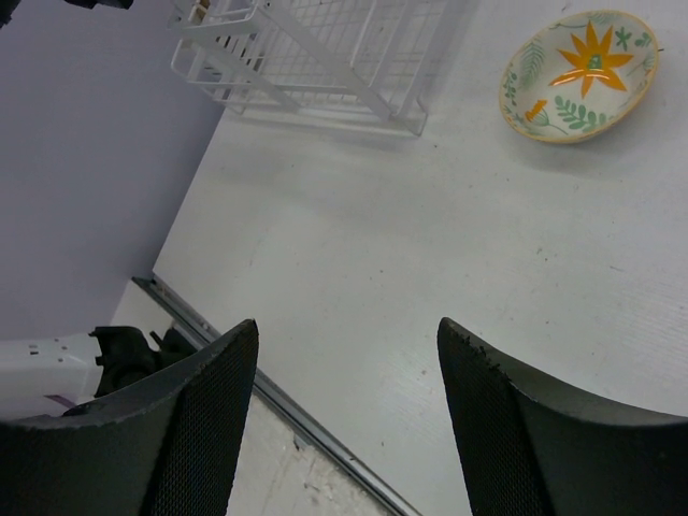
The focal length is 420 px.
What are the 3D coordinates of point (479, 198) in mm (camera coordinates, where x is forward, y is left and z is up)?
(433, -131, 68)

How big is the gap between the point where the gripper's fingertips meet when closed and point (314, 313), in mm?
383

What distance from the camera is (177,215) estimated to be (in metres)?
0.791

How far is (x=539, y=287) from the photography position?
1.237 feet

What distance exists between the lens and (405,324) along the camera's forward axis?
448 mm

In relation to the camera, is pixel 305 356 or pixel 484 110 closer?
pixel 484 110

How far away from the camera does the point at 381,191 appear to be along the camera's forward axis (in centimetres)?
51.3

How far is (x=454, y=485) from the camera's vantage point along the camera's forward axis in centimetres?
37.7

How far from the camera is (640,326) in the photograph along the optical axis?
0.326 metres

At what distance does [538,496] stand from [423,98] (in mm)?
504

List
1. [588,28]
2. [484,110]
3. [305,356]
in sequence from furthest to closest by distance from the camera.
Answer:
1. [305,356]
2. [484,110]
3. [588,28]

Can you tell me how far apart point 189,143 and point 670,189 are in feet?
2.482

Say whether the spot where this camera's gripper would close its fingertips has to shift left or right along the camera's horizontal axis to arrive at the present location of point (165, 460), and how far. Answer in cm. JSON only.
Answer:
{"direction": "left", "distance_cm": 3.1}

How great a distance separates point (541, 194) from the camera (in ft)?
1.303

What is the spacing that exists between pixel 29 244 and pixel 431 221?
25.55 inches

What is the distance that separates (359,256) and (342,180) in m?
0.114

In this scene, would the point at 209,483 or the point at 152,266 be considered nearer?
the point at 209,483

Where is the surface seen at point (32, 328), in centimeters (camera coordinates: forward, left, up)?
(72.3, 55.4, -11.0)

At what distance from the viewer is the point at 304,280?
552 mm

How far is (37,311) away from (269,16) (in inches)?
26.78

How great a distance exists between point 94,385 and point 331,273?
30.7cm

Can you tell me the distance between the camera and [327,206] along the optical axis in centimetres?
56.1

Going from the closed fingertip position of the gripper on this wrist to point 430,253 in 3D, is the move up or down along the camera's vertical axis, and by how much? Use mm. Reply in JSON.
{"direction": "up", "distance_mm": 30}

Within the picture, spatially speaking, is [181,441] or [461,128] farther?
[461,128]

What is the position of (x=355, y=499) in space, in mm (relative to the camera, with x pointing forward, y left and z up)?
(424, -3, -237)

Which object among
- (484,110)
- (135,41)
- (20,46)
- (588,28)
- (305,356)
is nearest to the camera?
(588,28)

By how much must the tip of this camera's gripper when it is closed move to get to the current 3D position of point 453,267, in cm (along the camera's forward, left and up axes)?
(28.3, -10.4, 1.5)
